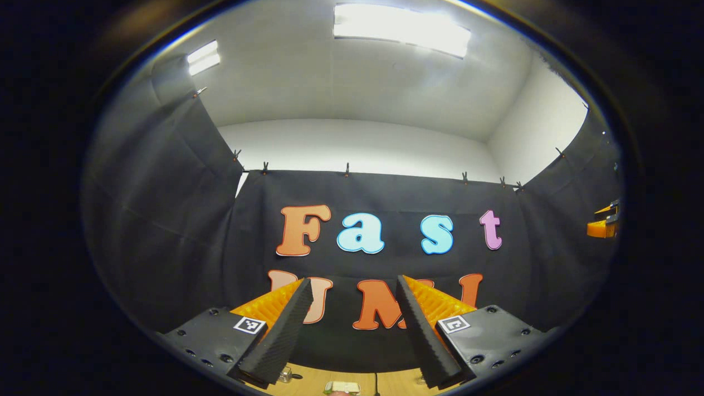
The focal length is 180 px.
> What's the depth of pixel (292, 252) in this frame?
29.8 inches
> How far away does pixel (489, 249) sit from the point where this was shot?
28.7 inches
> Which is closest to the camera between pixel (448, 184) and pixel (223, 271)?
pixel (223, 271)
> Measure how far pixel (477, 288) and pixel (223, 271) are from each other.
49.9 inches
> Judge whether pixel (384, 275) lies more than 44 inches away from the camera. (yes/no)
no
